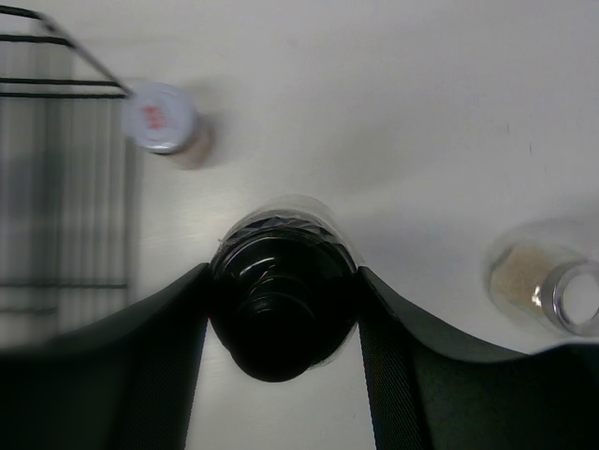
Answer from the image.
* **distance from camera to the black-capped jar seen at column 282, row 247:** 4.3 inches.
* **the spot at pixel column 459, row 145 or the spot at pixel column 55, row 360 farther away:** The spot at pixel column 459, row 145.
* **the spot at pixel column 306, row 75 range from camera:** 17.6 inches.
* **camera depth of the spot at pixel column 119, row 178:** 16.9 inches.
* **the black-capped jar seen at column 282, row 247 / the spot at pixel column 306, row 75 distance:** 15.3 inches.
